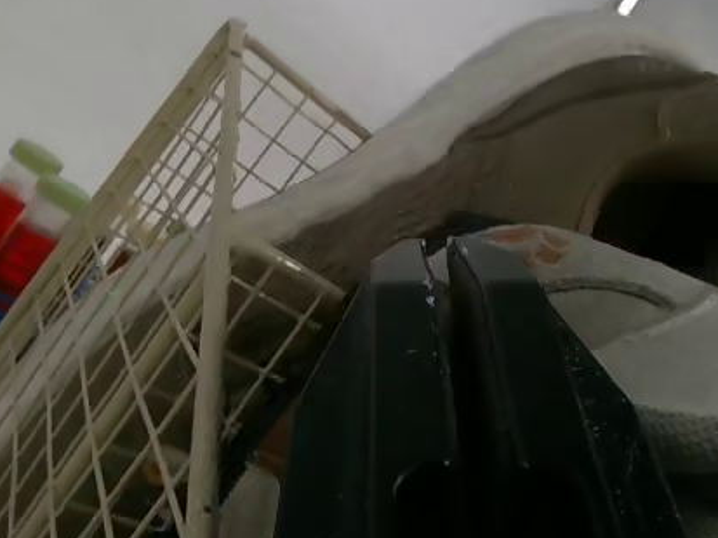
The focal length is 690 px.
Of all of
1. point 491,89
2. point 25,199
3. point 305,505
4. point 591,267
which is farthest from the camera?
point 25,199

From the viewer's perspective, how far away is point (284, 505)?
0.204 feet

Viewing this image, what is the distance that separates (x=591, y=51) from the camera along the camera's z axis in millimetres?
144

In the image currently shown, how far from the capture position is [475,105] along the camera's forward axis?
14.0 cm

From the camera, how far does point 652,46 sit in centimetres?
14.7

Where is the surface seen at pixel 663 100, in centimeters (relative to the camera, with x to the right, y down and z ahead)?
(5.9, -3.3, 13.0)

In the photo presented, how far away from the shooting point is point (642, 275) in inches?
3.91

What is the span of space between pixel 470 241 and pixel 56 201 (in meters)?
0.425

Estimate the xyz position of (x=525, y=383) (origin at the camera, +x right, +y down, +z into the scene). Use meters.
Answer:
(0.016, 0.011, 0.066)

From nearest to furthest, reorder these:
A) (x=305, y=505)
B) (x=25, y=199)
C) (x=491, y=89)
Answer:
(x=305, y=505), (x=491, y=89), (x=25, y=199)

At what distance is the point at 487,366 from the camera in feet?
0.226

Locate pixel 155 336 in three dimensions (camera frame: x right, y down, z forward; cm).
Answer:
(-3.8, 1.3, 13.2)

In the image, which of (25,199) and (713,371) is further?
(25,199)

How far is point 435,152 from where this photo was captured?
13.4 cm

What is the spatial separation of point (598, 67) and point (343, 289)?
7.4cm

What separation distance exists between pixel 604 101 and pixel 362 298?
0.271ft

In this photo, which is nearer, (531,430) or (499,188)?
(531,430)

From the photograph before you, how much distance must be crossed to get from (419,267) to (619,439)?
0.029 m

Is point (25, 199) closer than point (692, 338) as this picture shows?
No

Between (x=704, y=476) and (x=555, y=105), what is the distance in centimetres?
7.9

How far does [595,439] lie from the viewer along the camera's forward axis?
0.208ft

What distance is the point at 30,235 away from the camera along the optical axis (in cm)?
45.7

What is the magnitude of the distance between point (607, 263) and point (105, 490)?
0.339ft
